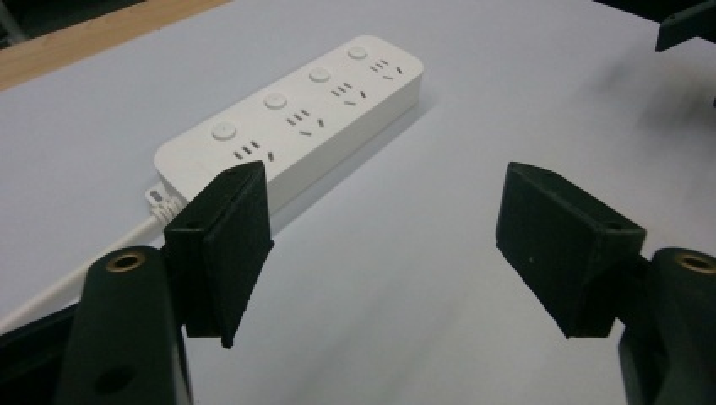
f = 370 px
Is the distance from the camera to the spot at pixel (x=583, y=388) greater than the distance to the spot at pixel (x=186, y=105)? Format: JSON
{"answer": false}
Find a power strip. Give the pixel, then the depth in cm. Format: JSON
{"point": [296, 124], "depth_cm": 24.1}
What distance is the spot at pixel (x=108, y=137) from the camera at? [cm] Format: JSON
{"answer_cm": 26.7}
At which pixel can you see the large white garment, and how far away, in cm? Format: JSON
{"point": null, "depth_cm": null}
